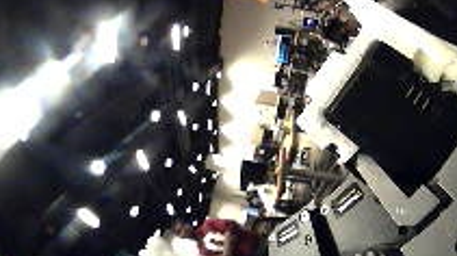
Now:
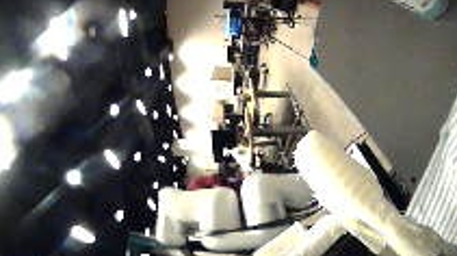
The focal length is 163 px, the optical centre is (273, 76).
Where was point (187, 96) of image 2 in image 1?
[230, 114]
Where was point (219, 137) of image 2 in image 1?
[249, 168]
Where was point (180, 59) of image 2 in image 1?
[228, 78]
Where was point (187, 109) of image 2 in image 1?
[228, 126]
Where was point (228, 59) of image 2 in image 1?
[275, 84]
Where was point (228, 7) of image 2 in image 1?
[280, 33]
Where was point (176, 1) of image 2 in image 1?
[230, 22]
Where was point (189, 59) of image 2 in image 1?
[237, 80]
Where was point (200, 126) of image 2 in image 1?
[237, 145]
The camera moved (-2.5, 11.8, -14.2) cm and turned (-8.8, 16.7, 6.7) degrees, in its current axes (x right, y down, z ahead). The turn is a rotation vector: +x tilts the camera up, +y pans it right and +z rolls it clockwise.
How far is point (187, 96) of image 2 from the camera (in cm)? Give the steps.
Match in image 1: (230, 114)
Lens distortion: too large to triangulate
Depth ≈ 619.3 cm
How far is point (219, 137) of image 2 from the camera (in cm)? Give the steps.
Match in image 1: (249, 168)
Lens distortion: too large to triangulate
Depth ≈ 211.6 cm
